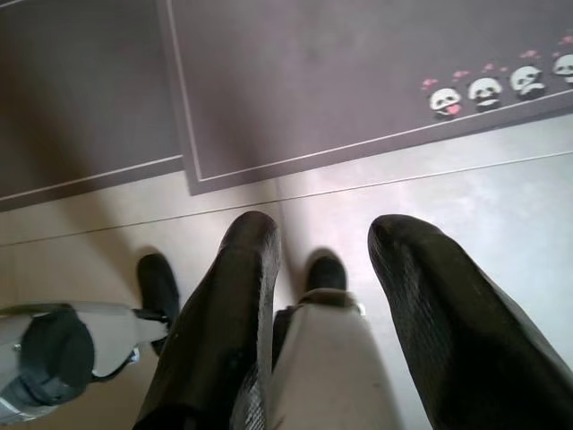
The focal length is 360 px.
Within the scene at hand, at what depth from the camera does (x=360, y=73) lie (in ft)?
1.976

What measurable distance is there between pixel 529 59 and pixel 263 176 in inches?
18.14

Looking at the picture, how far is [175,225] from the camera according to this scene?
671mm

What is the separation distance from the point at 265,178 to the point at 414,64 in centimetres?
31.0

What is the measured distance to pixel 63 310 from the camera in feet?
1.134

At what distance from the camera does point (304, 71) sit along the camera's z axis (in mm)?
617

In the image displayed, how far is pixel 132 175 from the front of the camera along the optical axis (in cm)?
68.4

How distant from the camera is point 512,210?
0.576 m

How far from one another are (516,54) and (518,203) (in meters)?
0.234

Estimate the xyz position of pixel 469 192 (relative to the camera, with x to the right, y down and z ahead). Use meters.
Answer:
(0.299, -0.027, 0.585)

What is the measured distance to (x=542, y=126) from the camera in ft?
1.850

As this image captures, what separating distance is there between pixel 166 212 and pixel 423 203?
18.03 inches

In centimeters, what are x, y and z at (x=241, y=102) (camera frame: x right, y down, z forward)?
(-7.9, -18.8, 63.8)

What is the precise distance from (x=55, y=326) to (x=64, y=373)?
0.138 feet

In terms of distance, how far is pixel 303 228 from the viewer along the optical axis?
63.3cm

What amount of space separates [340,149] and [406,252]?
1.809 ft

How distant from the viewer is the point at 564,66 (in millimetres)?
551

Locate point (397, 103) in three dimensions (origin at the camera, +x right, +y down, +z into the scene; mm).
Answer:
(184, -174, 596)
